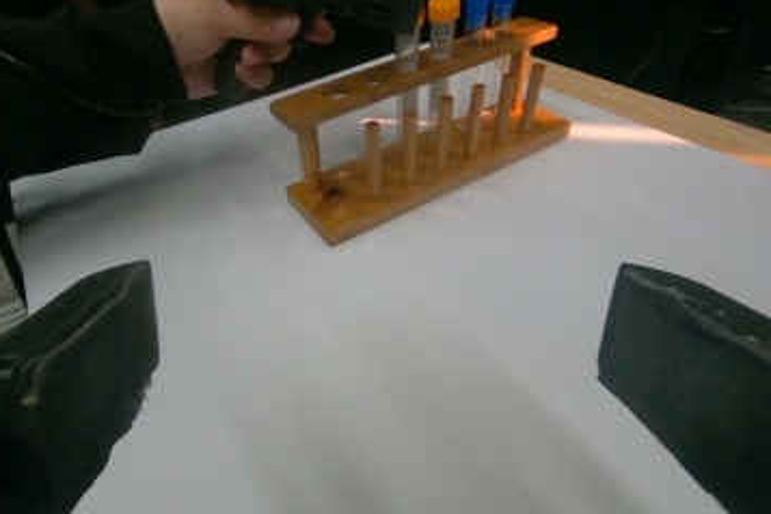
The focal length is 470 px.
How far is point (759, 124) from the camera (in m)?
1.457
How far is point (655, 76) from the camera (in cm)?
132.3
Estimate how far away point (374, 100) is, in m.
0.316
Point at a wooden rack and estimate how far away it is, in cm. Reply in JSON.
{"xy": [348, 197], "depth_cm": 34.4}
